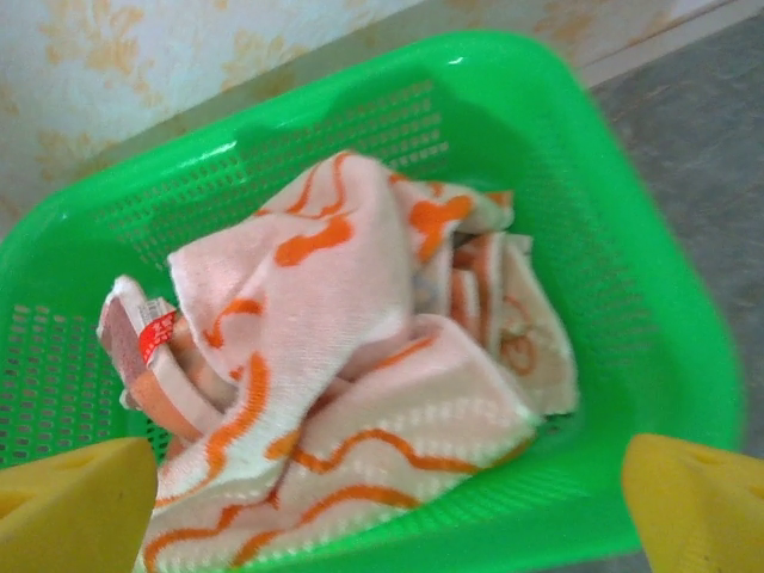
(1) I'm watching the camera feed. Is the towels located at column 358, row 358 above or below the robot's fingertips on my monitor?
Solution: Above
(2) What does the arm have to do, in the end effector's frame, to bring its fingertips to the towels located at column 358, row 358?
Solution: 1.4 cm left, 5.5 cm down and 11.2 cm forward
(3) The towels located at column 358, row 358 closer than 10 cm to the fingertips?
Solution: No
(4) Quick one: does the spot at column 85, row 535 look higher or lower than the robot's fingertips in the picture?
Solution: Lower
